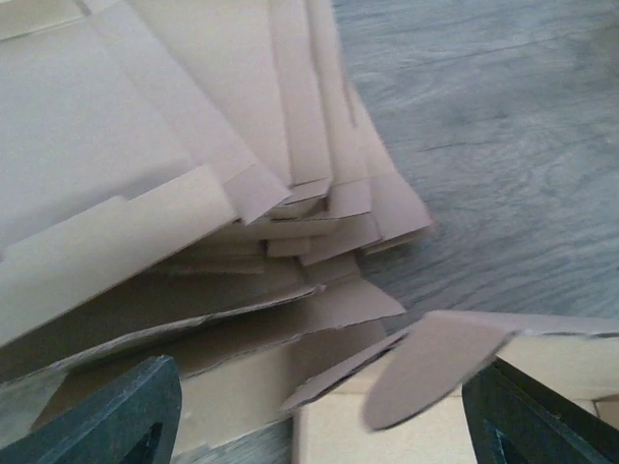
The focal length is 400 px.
spatial distance the surface at <265, 146> to the surface at <486, 408> (cm) ... 23.2
distance between the surface at <210, 201> and the surface at <6, 203> (cm) ... 11.4
the surface at <265, 146> camera range (cm) ... 28.1
the surface at <210, 201> depth (cm) ... 18.4
measured distance the surface at <141, 406> to the surface at <53, 314> (cm) ... 11.4
range delta the surface at <598, 53> minus the surface at <6, 203> (cm) ... 20.0
